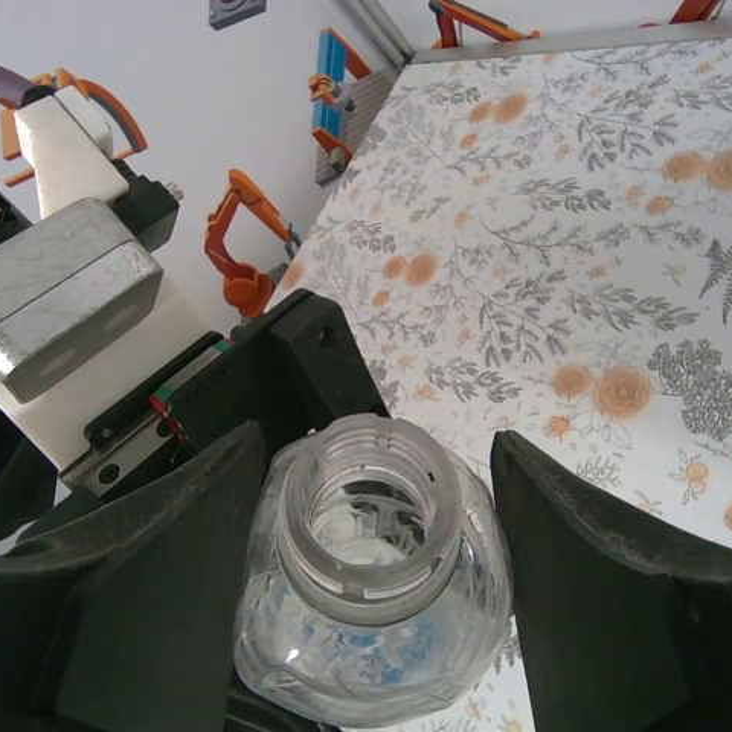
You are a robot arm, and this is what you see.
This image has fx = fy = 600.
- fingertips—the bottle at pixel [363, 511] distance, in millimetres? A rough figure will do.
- 23 mm
